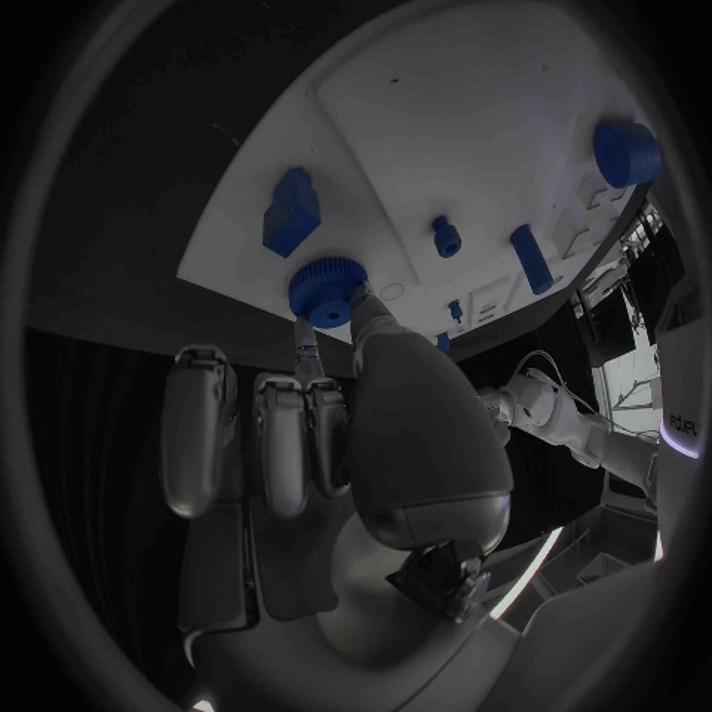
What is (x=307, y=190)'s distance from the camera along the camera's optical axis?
0.216 ft

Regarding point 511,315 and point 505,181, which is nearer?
point 505,181

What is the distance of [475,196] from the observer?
0.077 m

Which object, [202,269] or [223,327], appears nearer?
[202,269]

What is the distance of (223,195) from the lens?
67 millimetres

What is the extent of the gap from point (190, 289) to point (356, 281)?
12.0cm

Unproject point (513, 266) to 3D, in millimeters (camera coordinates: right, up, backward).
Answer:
(174, 77, -163)

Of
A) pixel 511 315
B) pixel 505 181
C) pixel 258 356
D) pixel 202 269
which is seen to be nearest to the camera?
pixel 505 181

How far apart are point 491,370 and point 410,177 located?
4.368ft

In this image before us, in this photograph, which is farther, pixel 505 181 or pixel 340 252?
pixel 340 252

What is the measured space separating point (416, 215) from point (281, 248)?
65mm

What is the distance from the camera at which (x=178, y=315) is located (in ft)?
0.419

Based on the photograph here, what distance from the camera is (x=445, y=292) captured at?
0.193 metres

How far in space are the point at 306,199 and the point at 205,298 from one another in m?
0.114

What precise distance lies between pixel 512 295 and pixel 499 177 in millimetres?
212

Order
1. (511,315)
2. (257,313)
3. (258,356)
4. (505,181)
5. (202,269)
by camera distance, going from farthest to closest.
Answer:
(511,315), (258,356), (257,313), (202,269), (505,181)

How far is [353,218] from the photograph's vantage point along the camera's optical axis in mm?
98

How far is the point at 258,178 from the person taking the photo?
67 millimetres

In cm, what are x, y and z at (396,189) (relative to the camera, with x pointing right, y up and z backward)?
(1.9, 5.7, -7.2)

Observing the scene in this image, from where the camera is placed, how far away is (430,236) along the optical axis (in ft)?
0.326

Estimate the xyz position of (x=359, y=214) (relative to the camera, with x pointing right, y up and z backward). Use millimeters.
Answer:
(5, 61, -96)

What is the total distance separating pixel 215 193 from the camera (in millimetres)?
66

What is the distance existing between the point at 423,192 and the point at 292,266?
84mm
